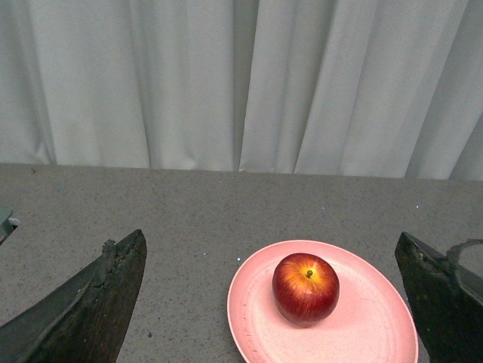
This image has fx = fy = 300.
Q: How far is the pink plate @ 253,321 from me, looking through this camera, in cm?
A: 36.9 centimetres.
Q: The apple @ 306,287 is on the left or the right of the end effector?
A: Right.
Q: Find the gripper-frame vertical offset from the pointing axis to the apple @ 306,287. I need it in cm.
A: Down 20.2 centimetres.
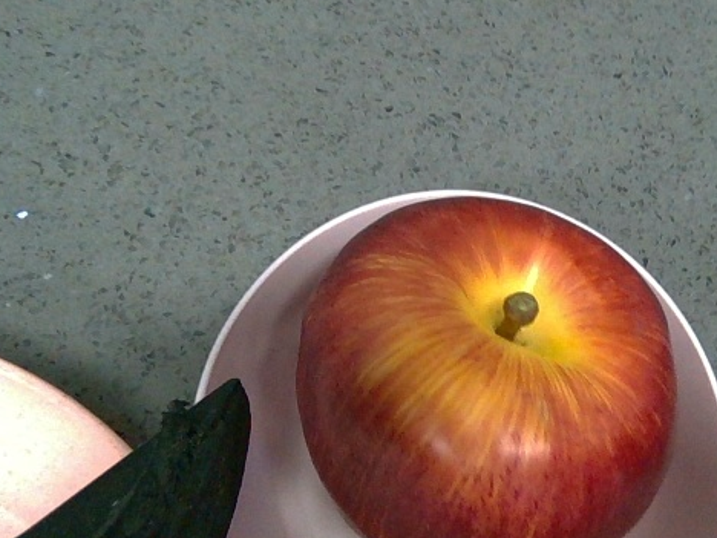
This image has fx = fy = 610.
Q: How far is the apple @ 487,393 from me, looking through this camera, in cm?
A: 9.8 centimetres.
Q: The salmon-pink plate @ 13,454 is on the left or the right of the end effector?
A: Left.
Q: Find the gripper-frame vertical offset from the pointing axis to the apple @ 487,393. I need it in cm.
A: Up 0.4 centimetres.
